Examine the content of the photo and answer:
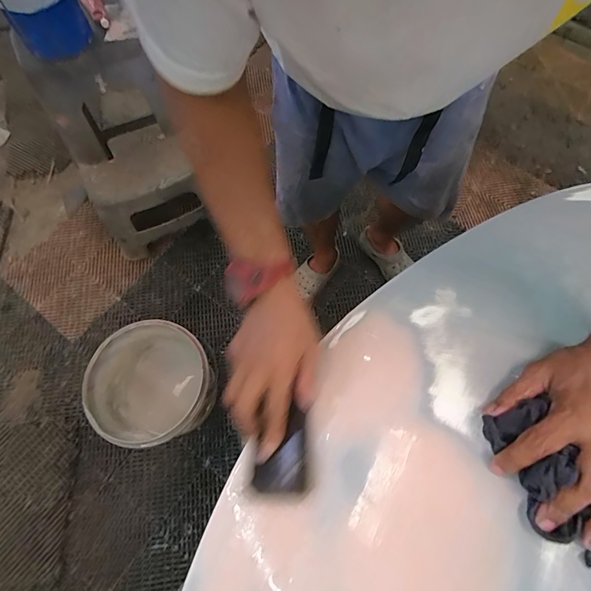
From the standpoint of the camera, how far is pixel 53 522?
1024 millimetres

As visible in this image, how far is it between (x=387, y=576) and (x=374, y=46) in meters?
0.430

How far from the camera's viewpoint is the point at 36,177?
146.6 cm

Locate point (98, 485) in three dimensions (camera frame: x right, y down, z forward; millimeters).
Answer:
(-572, 547, 1070)

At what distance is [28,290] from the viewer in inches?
50.47

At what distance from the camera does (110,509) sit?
1.049 metres

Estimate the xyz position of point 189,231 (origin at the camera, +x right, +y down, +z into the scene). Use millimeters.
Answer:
(-417, -255, 1405)

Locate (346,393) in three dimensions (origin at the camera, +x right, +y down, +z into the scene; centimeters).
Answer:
(5.9, 11.3, 43.4)

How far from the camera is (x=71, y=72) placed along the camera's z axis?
884 mm

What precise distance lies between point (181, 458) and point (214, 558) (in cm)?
79.1

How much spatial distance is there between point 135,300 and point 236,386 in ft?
3.282

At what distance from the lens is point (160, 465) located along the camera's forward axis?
1096 millimetres

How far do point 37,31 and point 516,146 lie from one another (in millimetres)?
1713

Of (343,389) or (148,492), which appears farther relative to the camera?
(148,492)

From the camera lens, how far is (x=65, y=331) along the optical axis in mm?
1230

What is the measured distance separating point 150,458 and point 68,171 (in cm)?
120.0

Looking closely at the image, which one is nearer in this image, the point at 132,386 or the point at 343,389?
the point at 343,389

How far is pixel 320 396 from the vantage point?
439 mm

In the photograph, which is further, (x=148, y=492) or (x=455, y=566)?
(x=148, y=492)

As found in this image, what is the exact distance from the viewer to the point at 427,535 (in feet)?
1.139

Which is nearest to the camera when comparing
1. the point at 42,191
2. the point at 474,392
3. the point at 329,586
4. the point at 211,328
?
the point at 329,586

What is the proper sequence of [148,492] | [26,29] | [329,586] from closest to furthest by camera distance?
[329,586], [26,29], [148,492]

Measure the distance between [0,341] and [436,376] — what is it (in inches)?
54.72
